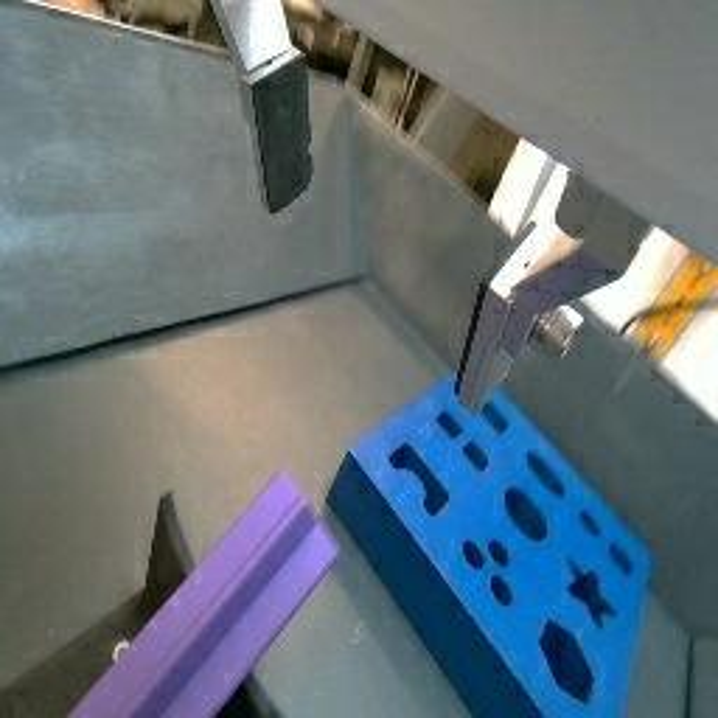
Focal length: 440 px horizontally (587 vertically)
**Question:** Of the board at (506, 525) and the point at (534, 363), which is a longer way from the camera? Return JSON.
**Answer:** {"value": "point at (534, 363)"}

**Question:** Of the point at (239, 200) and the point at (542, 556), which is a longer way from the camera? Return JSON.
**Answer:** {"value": "point at (239, 200)"}

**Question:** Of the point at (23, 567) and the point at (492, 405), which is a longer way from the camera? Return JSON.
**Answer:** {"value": "point at (492, 405)"}

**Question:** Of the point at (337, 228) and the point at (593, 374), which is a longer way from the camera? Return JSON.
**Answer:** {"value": "point at (337, 228)"}

